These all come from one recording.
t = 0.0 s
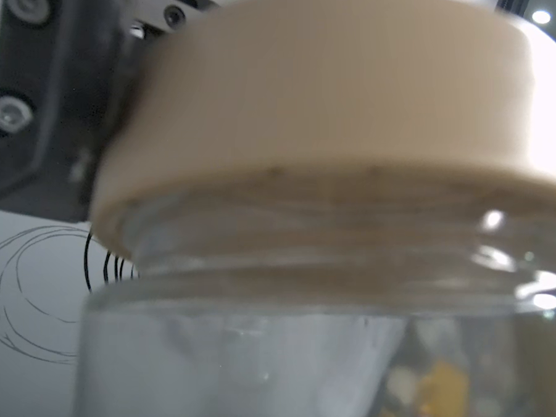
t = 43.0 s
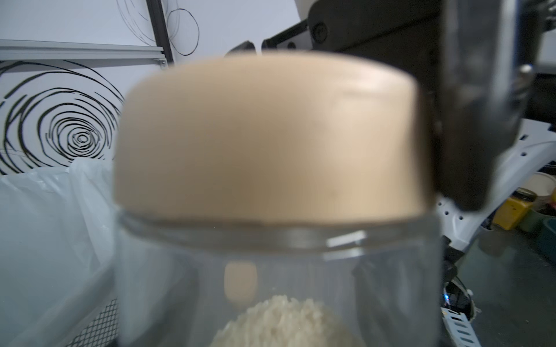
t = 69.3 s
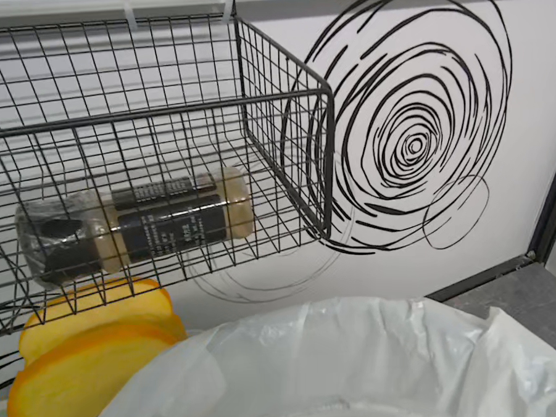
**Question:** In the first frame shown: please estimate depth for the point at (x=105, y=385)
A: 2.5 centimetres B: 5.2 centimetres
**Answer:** B: 5.2 centimetres

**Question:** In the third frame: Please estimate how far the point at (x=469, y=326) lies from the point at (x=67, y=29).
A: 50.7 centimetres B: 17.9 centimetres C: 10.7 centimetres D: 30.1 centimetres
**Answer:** D: 30.1 centimetres

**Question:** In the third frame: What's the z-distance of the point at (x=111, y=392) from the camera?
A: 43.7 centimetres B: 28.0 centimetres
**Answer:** B: 28.0 centimetres

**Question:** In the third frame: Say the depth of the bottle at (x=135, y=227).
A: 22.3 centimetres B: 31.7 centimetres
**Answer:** A: 22.3 centimetres

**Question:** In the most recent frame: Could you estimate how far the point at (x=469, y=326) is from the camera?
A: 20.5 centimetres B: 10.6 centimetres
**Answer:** A: 20.5 centimetres

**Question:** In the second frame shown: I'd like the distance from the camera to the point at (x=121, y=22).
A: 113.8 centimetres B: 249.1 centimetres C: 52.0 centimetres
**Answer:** C: 52.0 centimetres

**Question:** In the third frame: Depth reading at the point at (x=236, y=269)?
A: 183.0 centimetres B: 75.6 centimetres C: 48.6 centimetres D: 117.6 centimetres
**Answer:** C: 48.6 centimetres

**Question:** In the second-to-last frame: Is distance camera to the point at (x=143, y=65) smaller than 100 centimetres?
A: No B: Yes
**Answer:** B: Yes

